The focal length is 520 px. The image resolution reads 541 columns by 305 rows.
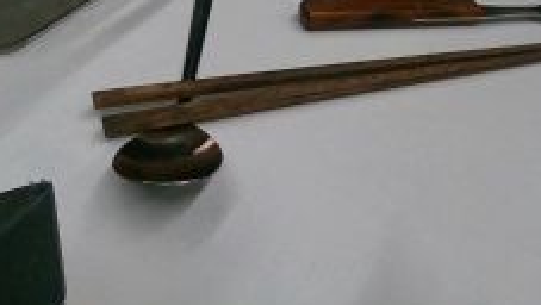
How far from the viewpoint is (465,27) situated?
0.904ft

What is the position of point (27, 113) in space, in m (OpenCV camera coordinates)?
(-0.093, -0.015, 0.197)

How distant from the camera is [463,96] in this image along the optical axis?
234 millimetres

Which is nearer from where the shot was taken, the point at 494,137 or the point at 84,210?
the point at 84,210

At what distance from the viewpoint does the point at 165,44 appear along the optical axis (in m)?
0.24

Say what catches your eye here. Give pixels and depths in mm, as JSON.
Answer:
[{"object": "dark round-bowled spoon", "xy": [172, 151], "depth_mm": 175}]

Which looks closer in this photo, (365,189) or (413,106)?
(365,189)

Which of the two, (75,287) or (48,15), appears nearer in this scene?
(75,287)

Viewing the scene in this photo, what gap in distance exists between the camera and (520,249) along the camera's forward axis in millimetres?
177

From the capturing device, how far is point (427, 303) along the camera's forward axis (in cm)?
15.9

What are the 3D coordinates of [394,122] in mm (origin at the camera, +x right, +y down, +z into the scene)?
(51, -12, 216)

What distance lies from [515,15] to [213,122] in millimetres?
189

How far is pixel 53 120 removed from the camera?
196 millimetres

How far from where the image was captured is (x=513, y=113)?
0.23 metres

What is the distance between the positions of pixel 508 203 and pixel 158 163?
0.13 meters

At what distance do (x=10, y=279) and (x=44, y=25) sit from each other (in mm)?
190

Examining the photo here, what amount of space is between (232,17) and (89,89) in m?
0.08

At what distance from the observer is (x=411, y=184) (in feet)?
0.63
